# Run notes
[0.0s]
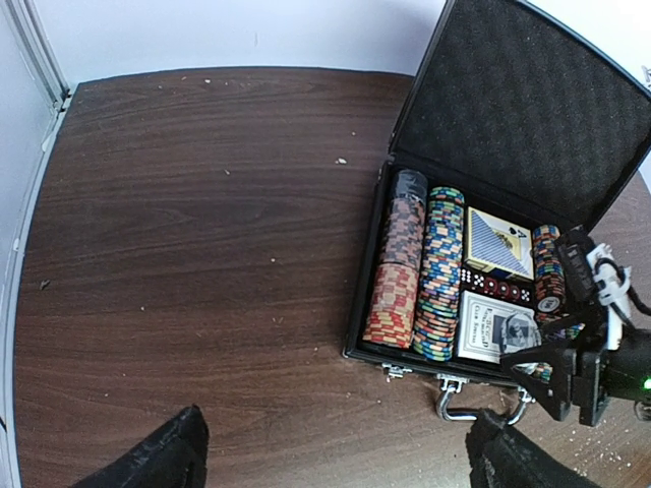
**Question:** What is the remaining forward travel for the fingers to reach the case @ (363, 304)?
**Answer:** 181 mm

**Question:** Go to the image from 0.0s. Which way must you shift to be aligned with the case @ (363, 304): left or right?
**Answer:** right

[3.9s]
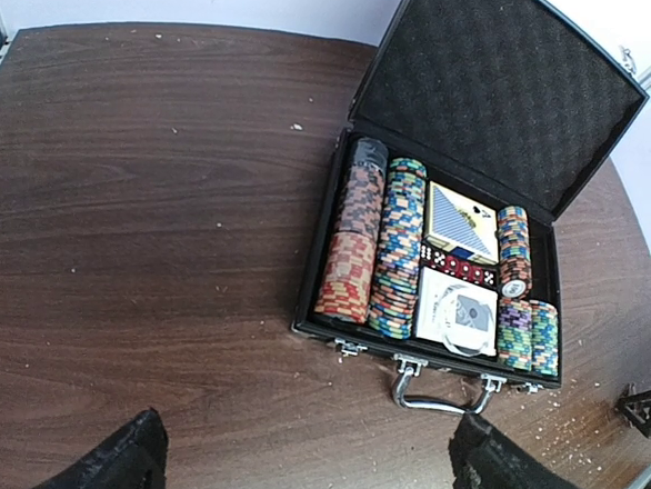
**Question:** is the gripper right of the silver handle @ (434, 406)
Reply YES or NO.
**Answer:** NO

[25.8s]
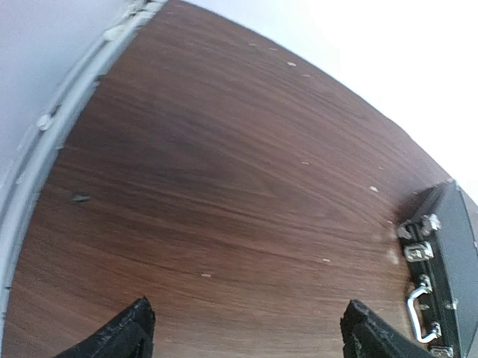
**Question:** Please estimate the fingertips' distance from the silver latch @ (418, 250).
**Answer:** 314 mm

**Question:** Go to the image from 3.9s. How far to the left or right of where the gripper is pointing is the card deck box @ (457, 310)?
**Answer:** right by 132 mm

